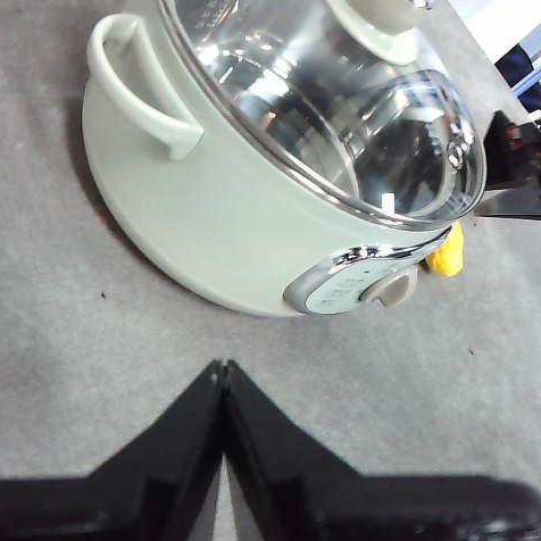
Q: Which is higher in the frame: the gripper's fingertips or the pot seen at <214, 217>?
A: the pot seen at <214, 217>
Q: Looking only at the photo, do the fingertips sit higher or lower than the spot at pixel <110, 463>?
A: higher
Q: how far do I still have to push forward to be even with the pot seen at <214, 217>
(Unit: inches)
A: ~5.9 inches
